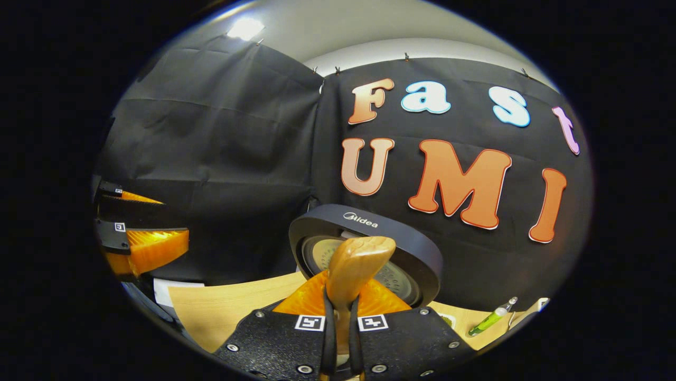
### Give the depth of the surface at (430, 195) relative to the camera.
About 56 centimeters.

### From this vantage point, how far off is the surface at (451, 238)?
About 49 centimeters.

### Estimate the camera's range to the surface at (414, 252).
About 11 centimeters.

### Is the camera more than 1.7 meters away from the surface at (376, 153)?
No.

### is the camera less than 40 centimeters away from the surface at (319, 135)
No.

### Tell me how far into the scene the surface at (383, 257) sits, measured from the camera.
About 9 centimeters.

